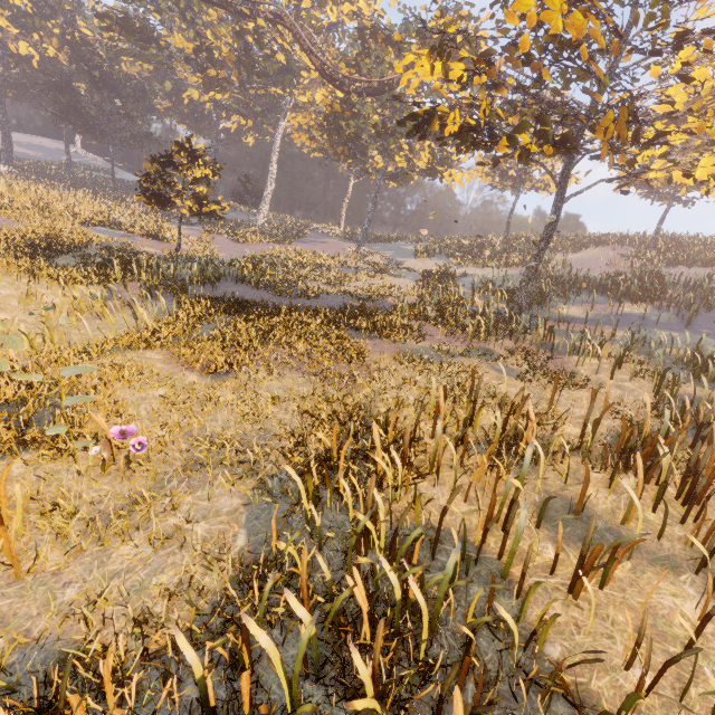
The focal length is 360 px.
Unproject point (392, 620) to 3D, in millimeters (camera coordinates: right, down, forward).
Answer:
(392, 2932, 3984)

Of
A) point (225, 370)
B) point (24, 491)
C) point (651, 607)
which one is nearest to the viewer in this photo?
point (651, 607)

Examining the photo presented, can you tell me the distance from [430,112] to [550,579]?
12255mm

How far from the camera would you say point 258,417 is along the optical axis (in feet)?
25.7

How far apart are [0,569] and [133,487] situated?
1773 millimetres

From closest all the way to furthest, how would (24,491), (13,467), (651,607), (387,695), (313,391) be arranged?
1. (387,695)
2. (651,607)
3. (24,491)
4. (13,467)
5. (313,391)

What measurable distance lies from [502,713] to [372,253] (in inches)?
1380

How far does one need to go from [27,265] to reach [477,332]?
20.0m

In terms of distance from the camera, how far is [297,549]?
488cm

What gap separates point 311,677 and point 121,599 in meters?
2.46

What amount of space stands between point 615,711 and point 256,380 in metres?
8.22

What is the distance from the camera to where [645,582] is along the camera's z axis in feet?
15.0

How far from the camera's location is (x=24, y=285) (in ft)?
44.7

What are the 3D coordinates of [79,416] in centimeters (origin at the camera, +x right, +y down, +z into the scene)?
(-540, 114, 695)

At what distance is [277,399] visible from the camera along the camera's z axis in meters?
8.33

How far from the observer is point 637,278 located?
19.7m

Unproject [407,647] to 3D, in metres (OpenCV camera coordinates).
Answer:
(0.51, 2.96, 3.65)

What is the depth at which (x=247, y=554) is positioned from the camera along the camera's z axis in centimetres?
481

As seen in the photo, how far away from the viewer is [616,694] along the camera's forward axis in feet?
11.3

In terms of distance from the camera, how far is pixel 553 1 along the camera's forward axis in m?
7.18

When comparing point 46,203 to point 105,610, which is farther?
point 46,203

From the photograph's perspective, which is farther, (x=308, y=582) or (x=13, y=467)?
(x=13, y=467)

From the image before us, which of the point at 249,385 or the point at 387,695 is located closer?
the point at 387,695
